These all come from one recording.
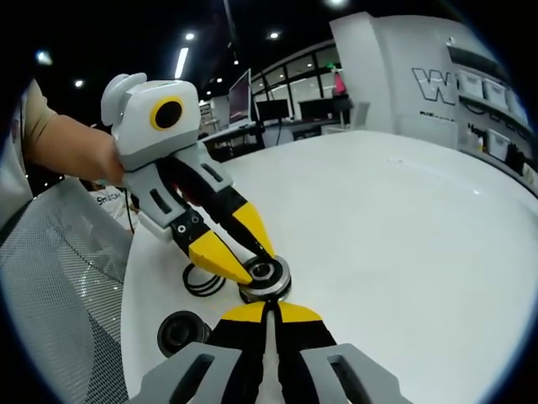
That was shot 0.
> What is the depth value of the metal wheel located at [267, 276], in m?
Maybe 0.123 meters.
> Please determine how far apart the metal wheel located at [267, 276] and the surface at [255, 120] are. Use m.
Best guess: 0.673 meters.
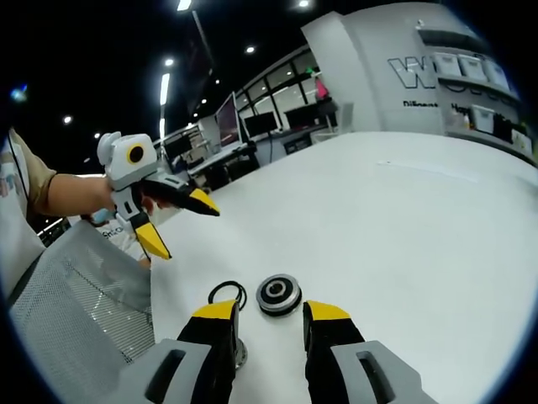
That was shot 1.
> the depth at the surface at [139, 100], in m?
I'd say 2.090 meters.
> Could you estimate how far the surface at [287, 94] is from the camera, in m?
3.210 meters.
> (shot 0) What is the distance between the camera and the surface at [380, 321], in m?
It's about 0.090 meters away.
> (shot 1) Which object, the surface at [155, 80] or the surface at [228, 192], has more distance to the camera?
The surface at [155, 80] sits farther back.
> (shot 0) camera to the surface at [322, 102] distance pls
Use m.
That's 2.349 meters.
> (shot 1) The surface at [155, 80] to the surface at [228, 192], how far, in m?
About 3.046 meters apart.
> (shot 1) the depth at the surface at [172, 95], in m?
About 2.632 meters.
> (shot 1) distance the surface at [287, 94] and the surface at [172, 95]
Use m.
Around 2.448 meters.
